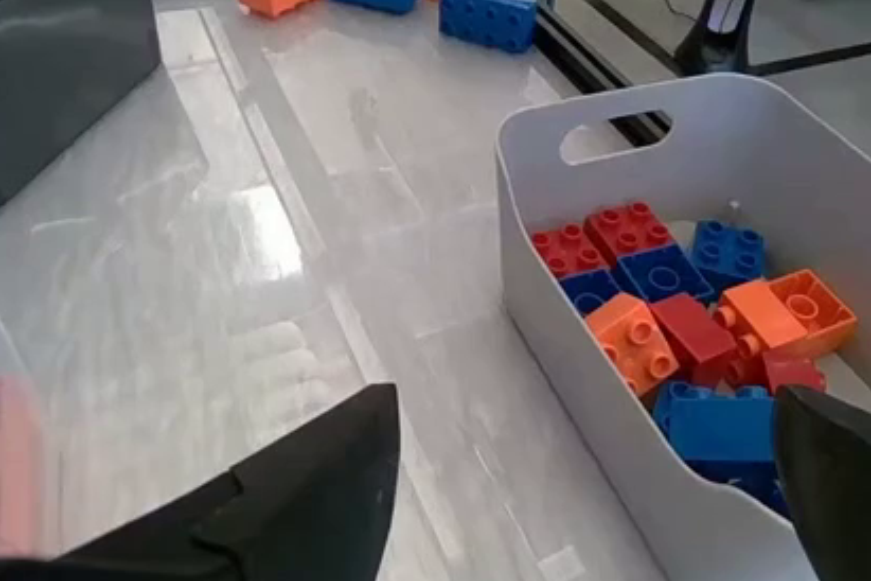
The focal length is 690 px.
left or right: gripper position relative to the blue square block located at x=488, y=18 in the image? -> right
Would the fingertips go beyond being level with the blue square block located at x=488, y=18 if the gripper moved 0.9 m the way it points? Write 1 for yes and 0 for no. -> 1
